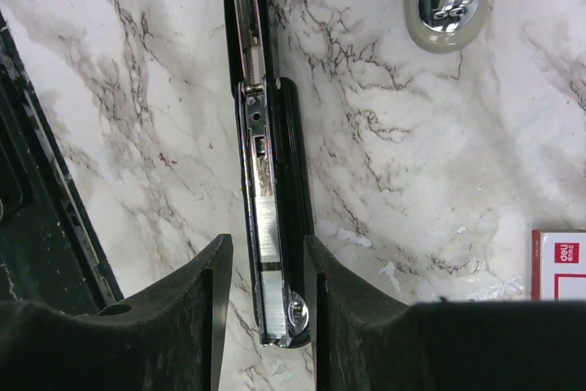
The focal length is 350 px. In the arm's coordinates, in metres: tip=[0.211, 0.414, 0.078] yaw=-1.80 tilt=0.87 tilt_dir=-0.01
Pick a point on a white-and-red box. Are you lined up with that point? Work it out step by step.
White-and-red box: at (578, 257)
Where the gripper would land, going straight down: (289, 232)
Offset right in the image ≈ 0.137 m
Offset up in the image ≈ -0.011 m
Image right, in the arm's axes = (cos(yaw), sin(yaw)) = (cos(-1.80), sin(-1.80)) = (-0.227, -0.974)
Image up, in the arm's axes = (-sin(yaw), cos(yaw)) = (0.974, -0.227)
Move = offset right × image right + offset up × image up = 0.137 × (-0.227, -0.974) + (-0.011) × (0.974, -0.227) = (-0.042, -0.131) m
Goal = tip + move = (0.211, 0.414) + (-0.042, -0.131) = (0.169, 0.283) m
Length of the move = √((-0.042)² + (-0.131)²) = 0.138 m
Lined up (within 0.02 m)? 0.138 ≥ 0.02, so no
